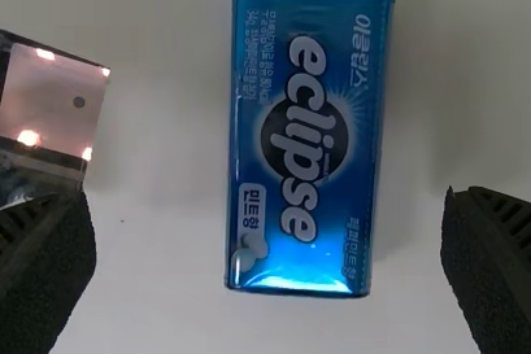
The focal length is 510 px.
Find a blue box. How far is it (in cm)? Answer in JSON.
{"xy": [308, 47], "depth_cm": 12.1}
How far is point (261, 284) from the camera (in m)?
0.131
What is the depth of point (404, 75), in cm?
14.7
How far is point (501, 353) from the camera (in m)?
0.084
